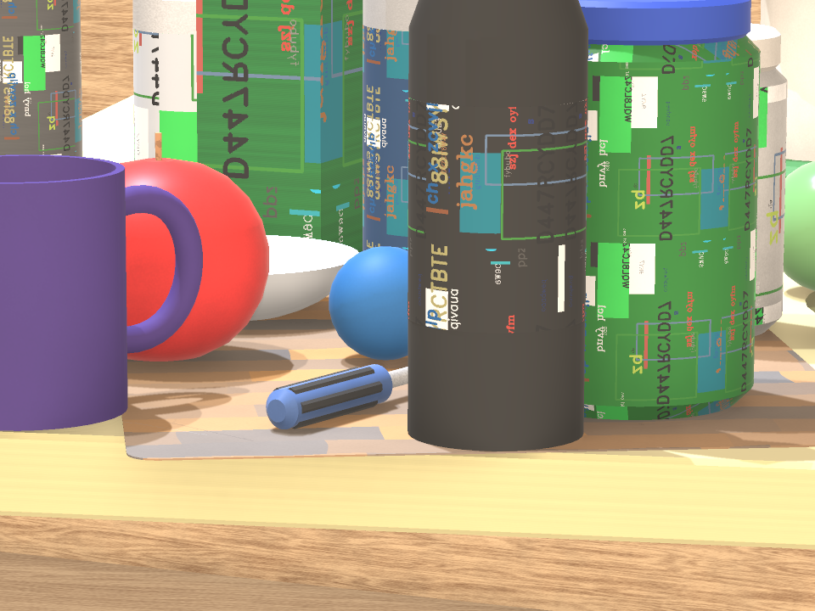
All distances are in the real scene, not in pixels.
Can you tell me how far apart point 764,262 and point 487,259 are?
9.20 inches

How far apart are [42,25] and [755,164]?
0.455 metres

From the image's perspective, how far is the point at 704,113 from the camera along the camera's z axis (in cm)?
118.4

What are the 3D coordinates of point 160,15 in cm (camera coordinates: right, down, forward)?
(-11.5, -13.4, 160.8)

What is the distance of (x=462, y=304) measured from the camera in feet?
3.764

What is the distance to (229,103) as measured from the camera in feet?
4.988

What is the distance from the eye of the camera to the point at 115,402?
1.204m

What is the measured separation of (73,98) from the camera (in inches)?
62.18

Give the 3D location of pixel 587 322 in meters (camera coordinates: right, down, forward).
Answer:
(0.062, 0.006, 1.195)

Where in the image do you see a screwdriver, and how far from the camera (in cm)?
[332,395], 119.4 cm

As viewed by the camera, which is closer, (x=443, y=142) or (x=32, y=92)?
(x=443, y=142)

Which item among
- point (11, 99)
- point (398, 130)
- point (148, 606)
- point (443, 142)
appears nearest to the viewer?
point (443, 142)

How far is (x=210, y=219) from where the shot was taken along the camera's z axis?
50.07 inches

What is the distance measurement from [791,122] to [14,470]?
0.543 meters

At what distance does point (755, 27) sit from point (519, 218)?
254 mm

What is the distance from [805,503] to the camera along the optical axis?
114.2 centimetres

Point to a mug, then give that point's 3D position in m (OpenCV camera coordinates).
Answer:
(77, 288), at (-0.112, -0.006, 1.182)

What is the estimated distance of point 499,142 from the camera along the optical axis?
113.5 cm

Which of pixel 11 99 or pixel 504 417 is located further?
pixel 11 99
